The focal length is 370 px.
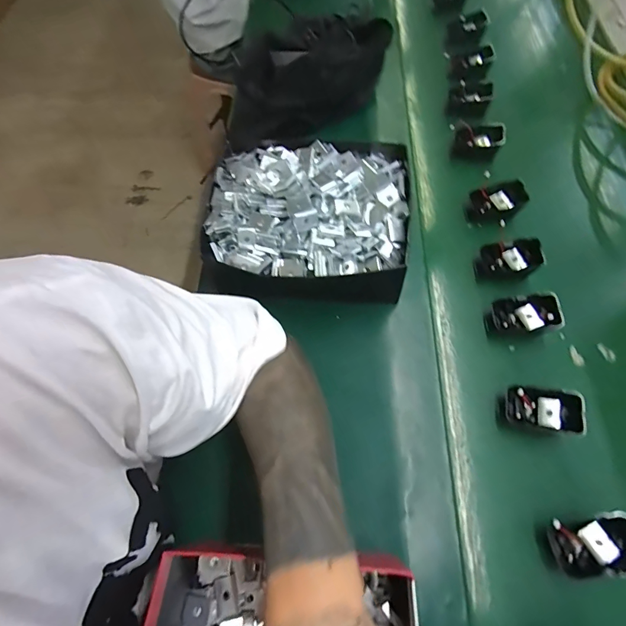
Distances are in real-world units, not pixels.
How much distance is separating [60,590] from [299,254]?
1.070 ft

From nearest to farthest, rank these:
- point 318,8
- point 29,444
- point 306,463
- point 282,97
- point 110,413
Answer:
point 29,444
point 110,413
point 306,463
point 282,97
point 318,8

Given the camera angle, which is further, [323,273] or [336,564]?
[323,273]

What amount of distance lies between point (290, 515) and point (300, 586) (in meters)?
0.04

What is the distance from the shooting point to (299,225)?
41.4cm

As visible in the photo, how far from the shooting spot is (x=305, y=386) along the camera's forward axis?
30.8 centimetres

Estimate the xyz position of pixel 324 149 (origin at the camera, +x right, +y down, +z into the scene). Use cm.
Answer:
(1.5, -20.8, 46.7)

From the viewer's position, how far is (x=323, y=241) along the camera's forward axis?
0.42 m

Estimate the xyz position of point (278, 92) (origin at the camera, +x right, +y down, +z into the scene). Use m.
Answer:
(-0.051, -0.333, 0.555)

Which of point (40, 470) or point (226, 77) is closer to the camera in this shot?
point (40, 470)

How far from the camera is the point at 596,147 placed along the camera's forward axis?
634mm

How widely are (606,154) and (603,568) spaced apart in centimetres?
63.8

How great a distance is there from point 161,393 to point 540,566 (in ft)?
1.29

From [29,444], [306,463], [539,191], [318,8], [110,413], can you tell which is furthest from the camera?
[318,8]

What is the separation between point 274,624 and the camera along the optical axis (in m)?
0.20

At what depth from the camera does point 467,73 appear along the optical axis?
0.63 m

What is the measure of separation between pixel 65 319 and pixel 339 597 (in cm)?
20.6

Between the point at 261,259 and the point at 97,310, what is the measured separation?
235 mm

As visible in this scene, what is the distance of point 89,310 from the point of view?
189 mm

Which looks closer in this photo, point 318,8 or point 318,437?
point 318,437

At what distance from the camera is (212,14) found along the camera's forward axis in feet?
3.19

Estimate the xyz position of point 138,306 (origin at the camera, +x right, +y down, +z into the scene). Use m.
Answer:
(-0.102, -0.004, 0.216)

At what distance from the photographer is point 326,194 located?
1.388ft
